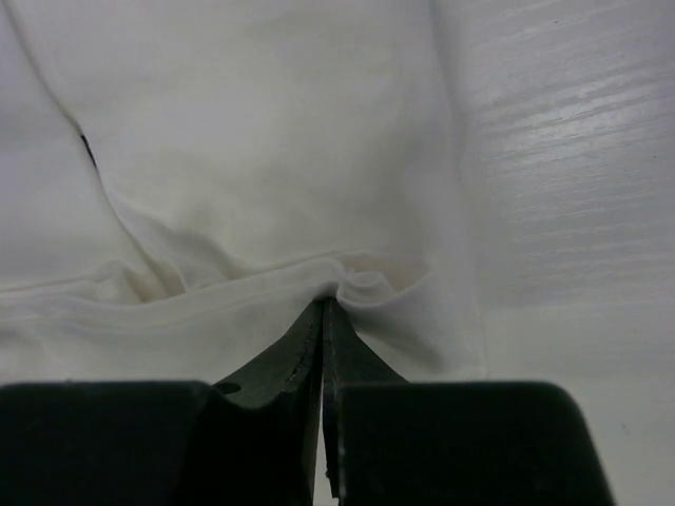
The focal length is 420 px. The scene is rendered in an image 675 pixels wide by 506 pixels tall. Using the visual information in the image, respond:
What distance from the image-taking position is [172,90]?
0.393 ft

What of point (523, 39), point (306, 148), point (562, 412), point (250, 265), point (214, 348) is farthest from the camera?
point (214, 348)

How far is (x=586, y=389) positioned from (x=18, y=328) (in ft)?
0.789

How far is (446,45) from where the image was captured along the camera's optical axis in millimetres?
102

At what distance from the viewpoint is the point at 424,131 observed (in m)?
0.114

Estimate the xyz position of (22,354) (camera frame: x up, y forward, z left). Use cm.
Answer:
(-4.8, 20.2, 15.5)

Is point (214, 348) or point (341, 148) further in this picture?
point (214, 348)

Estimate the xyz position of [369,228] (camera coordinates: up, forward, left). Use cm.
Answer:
(0.9, 13.1, -0.9)

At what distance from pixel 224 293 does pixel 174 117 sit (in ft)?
0.201

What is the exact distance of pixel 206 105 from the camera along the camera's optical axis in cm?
12.1

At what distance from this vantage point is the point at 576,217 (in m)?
0.120

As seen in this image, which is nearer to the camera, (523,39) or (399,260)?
(523,39)

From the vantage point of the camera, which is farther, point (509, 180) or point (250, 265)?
point (250, 265)

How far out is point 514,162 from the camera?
11.5 centimetres

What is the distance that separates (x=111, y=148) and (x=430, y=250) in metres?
0.107

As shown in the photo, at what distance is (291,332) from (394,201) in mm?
49

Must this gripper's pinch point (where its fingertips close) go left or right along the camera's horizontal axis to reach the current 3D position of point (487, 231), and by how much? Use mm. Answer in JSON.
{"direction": "right", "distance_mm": 50}

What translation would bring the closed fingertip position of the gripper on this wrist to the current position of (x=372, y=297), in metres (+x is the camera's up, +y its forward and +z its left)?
(0.006, -0.012, -0.016)

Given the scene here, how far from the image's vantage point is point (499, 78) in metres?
0.104

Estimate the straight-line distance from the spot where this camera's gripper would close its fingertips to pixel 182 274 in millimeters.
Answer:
53

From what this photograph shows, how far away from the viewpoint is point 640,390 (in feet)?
0.494

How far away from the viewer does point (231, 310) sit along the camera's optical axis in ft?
0.497

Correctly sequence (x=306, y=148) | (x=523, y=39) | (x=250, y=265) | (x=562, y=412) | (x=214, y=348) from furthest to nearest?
(x=214, y=348), (x=250, y=265), (x=306, y=148), (x=523, y=39), (x=562, y=412)

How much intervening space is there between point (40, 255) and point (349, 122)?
0.133m

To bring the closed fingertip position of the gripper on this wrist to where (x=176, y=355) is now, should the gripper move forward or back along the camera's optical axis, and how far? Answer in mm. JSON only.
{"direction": "forward", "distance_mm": 25}

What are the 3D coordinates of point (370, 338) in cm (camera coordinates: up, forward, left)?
(-2.9, 14.6, -1.1)
